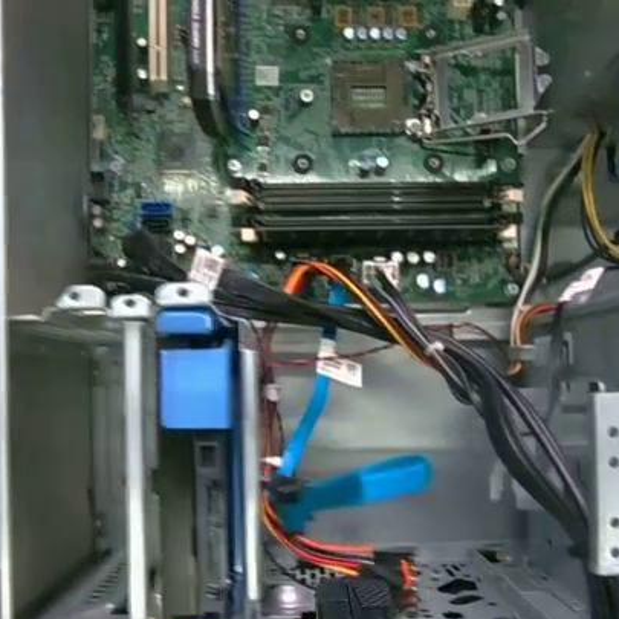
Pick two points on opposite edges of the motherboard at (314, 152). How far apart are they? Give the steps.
Actual size ≈ 24.3 cm
Edges: (92, 152), (520, 152)
Size in the image = 520 - 92 = 428 px
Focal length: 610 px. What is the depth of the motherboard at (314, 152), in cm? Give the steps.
Distance from the camera = focal length × actual size / size in the image = 610 × 24.3 / 428 = 34.6 cm
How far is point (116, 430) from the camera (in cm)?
35.5
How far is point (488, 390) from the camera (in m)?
0.27
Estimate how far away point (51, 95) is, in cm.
27.2
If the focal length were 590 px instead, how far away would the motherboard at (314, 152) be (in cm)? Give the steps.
Distance from the camera = focal length × actual size / size in the image = 590 × 24.3 / 428 = 33.5 cm
